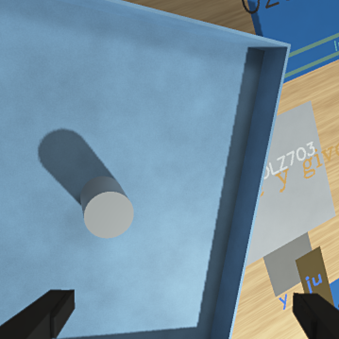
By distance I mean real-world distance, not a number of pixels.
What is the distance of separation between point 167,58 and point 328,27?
0.163 m

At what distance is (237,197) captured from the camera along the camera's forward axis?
32.4 cm

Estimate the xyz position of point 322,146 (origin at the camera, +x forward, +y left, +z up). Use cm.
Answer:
(34.6, -15.7, 2.3)

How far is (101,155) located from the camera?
278 mm

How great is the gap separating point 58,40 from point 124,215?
13.5 centimetres

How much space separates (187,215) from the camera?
314mm

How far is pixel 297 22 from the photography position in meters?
0.306

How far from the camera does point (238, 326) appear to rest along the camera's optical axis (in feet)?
1.199

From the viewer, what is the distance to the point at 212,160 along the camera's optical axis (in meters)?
0.309

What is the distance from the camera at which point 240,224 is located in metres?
0.314

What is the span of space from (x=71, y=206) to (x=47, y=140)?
5.6cm

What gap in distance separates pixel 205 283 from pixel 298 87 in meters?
0.209

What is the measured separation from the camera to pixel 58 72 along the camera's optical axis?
0.838 ft

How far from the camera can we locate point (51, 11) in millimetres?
245

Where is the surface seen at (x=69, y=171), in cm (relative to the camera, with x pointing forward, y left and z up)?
(27.4, 7.9, -0.2)

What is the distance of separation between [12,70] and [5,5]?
0.140 ft

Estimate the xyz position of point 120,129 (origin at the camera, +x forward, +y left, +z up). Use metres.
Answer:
(0.278, 0.039, 0.033)
